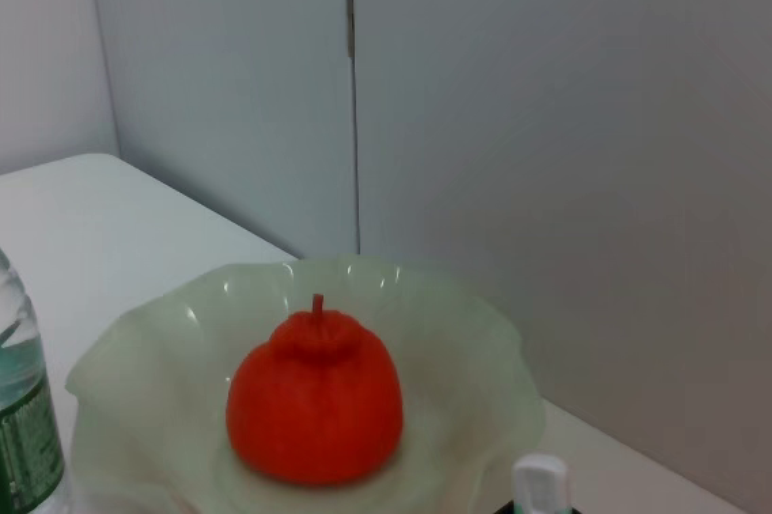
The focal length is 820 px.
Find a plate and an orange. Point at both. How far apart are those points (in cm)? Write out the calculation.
Plate: at (500, 369), depth ≈ 40.1 cm
Orange: at (313, 396), depth ≈ 37.9 cm
Difference in the image plane ≈ 9.1 cm
Depth difference = 40.1 − 37.9 = 2.2 cm
Straight-line distance = √(difference in the image plane² + depth difference²) = √(9.1² + 2.2²) = 9.4 cm
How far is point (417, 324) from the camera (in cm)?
45.3
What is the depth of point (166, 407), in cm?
42.2
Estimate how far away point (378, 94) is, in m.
0.485
